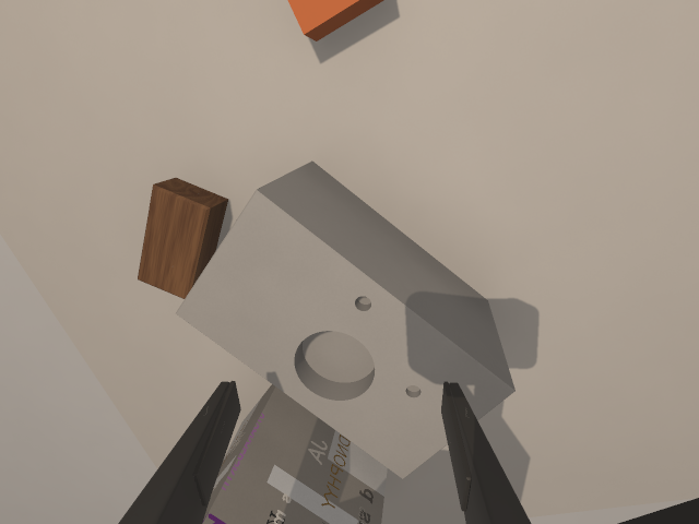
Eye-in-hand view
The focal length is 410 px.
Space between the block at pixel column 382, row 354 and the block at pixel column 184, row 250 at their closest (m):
0.02
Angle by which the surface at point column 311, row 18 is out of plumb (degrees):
90
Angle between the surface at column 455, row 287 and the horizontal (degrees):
90
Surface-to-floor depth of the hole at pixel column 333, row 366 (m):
0.01
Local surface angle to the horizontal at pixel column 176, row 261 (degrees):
0
